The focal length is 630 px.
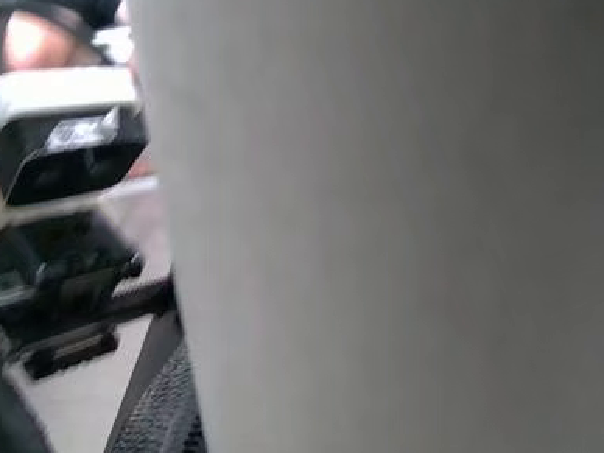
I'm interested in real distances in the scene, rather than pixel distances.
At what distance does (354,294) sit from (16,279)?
0.631 feet

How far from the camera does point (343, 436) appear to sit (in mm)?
56

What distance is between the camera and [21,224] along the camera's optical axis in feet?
0.70

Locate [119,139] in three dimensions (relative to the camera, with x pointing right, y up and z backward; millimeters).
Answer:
(-57, 28, -204)

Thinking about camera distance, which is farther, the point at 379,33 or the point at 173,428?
the point at 173,428

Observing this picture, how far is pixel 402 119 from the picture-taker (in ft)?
0.14

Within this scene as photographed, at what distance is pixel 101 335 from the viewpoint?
23.4 cm

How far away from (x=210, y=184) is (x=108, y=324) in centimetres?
19.5

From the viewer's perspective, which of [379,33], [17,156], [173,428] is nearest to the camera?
[379,33]

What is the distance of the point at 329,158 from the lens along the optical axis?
1.80 inches

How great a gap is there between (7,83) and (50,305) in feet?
0.24

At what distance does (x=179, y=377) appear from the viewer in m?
0.08

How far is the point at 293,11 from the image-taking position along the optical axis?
4.3cm

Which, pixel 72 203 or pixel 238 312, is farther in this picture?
pixel 72 203

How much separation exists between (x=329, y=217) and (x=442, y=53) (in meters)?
0.01

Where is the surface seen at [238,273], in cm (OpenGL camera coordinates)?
(-0.5, -0.4, -5.5)

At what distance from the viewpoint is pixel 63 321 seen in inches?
8.95

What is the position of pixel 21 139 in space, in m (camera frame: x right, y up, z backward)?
(-0.081, 0.026, -0.189)

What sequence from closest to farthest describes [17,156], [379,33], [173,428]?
[379,33] → [173,428] → [17,156]

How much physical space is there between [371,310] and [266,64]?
0.02 m

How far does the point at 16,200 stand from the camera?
206 mm

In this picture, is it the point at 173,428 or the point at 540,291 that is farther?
the point at 173,428

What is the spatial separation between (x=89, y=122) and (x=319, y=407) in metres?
0.17
